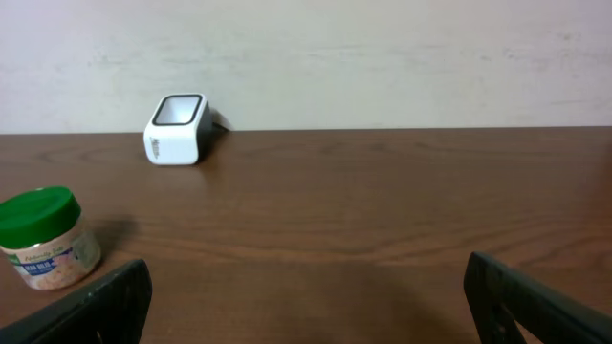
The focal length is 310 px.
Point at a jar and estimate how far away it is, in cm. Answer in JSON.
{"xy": [50, 247], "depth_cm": 27.8}
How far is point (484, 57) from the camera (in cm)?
52.0
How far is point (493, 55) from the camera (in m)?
0.518
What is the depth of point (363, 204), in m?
0.397
